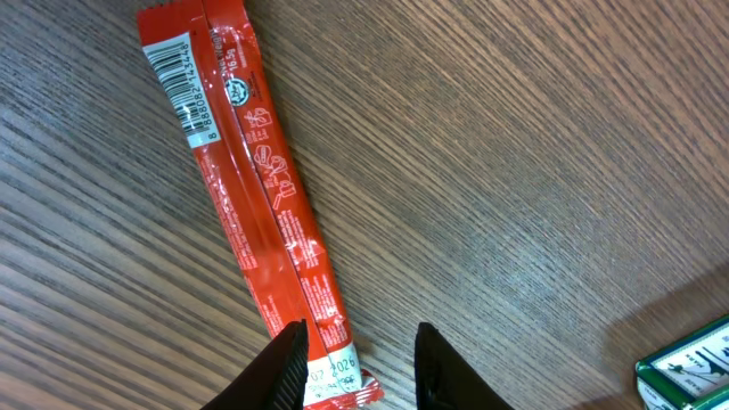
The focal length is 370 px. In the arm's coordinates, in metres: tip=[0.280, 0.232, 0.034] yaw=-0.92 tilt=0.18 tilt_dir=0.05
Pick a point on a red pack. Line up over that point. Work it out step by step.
Red pack: pixel (196, 32)
Going straight down, the gripper lands at: (348, 264)
Gap right in the image ≈ -0.044 m
Gap up in the image ≈ 0.078 m
Image right, in the arm's axes = (cos(yaw), sin(yaw)) = (cos(-0.92), sin(-0.92)) = (0.606, -0.796)
Image up, in the arm's axes = (-sin(yaw), cos(yaw)) = (0.796, 0.606)
Move = gap right · image right + gap up · image up = -0.044 · (0.606, -0.796) + 0.078 · (0.796, 0.606) = (0.035, 0.082) m
New position = tip + move = (0.280, 0.232) + (0.035, 0.082) = (0.315, 0.314) m
Length of the move = √(0.035² + 0.082²) = 0.089 m
Lined up before moving (within 0.02 m)? 0.089 ≥ 0.02, so no
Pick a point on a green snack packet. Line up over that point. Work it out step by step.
Green snack packet: pixel (681, 375)
Going straight down, the gripper lands at: (348, 264)
Gap right in the image ≈ 0.144 m
Gap up in the image ≈ -0.055 m
Image right, in the arm's axes = (cos(yaw), sin(yaw)) = (cos(-0.92), sin(-0.92)) = (0.606, -0.796)
Image up, in the arm's axes = (-sin(yaw), cos(yaw)) = (0.796, 0.606)
Move = gap right · image right + gap up · image up = 0.144 · (0.606, -0.796) + (-0.055) · (0.796, 0.606) = (0.043, -0.148) m
New position = tip + move = (0.280, 0.232) + (0.043, -0.148) = (0.323, 0.084) m
Length of the move = √(0.043² + (-0.148)²) = 0.154 m
Lined up before moving (within 0.02 m)? 0.154 ≥ 0.02, so no
